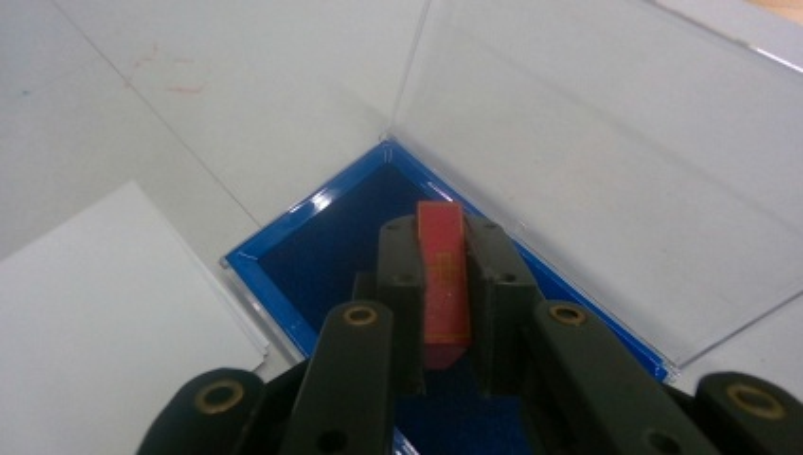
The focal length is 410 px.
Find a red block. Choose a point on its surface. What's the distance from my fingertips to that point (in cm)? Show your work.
Where the fingertips would meet: at (433, 251), depth ~ 11.2 cm
Red block: at (442, 237), depth ~ 9.8 cm
Forward = object depth - fingertip depth = 9.8 - 11.2 = -1.4 cm
Right of the fingertips ~ 0.1 cm
Down from the fingertips ~ -0.4 cm
Straight-line distance = sqrt(forward**2 + right**2 + down**2) = sqrt((-1.4)**2 + 0.1**2 + (-0.4)**2) = 1.5 cm
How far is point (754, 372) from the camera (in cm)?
14.5
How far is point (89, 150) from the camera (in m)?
0.197
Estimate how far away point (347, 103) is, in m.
0.210
